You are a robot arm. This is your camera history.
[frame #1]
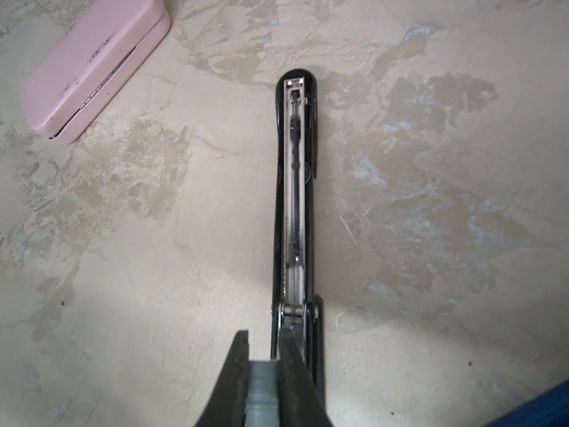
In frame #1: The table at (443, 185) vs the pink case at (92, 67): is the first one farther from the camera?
no
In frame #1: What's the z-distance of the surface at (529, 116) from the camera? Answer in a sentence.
It's 16 cm away.
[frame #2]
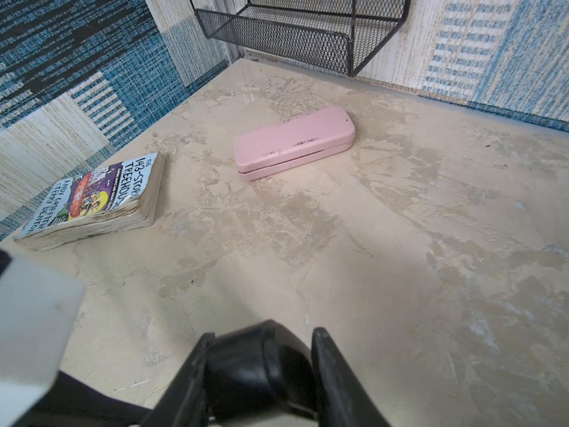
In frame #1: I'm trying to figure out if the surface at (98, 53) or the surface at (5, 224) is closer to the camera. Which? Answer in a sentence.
The surface at (98, 53) is nearer.
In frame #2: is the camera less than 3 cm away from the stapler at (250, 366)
no
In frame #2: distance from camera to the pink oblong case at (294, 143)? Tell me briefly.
Roughly 32 cm from the viewpoint.
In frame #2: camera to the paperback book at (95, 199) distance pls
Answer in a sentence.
It's about 33 cm away.
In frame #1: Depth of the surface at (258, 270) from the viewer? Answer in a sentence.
I'd estimate 17 cm.
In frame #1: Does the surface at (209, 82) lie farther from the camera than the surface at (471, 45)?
yes
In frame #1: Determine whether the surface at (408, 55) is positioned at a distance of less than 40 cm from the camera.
yes
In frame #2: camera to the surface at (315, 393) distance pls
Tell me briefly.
Roughly 9 cm.
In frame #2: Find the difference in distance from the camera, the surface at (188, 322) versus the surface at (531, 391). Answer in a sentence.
The gap is 6 cm.
